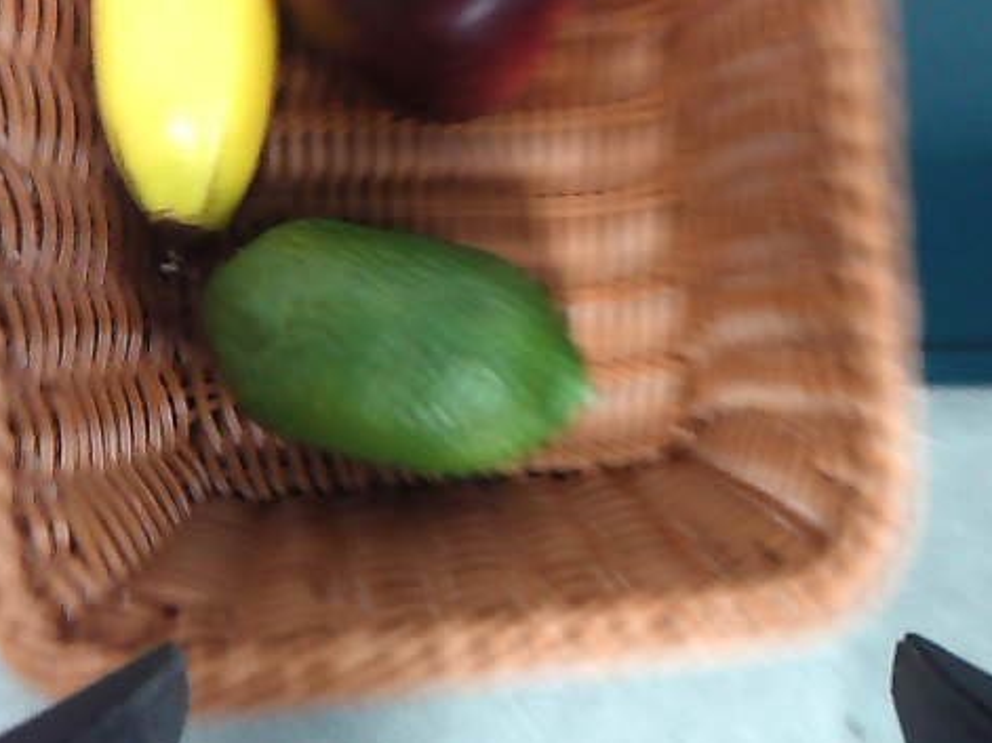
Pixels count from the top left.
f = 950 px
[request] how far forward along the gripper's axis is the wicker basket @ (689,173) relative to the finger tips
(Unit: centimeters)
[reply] Along where the gripper points, the separation between its tips and the wicker basket @ (689,173) is 15.1 centimeters.
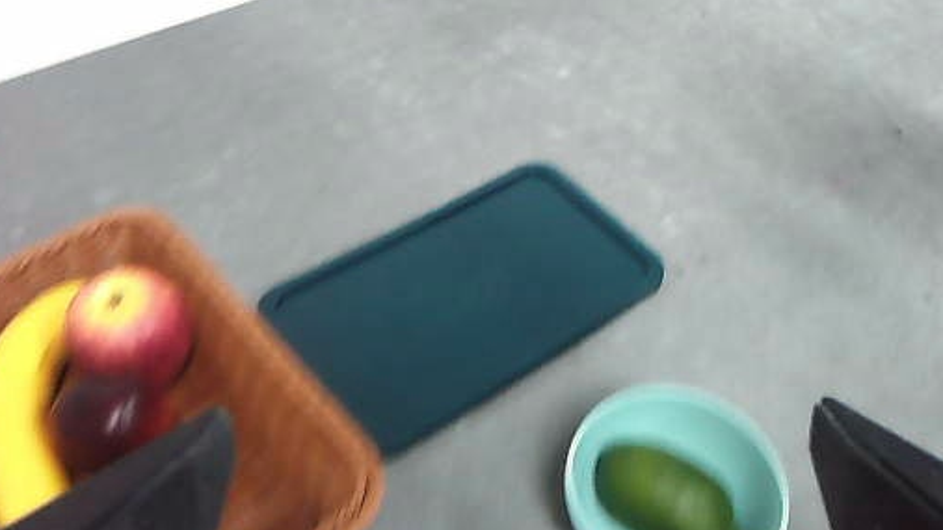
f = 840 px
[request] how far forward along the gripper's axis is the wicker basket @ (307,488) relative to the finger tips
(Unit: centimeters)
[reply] Along where the gripper points, the separation between its tips and the wicker basket @ (307,488) is 29.6 centimeters.
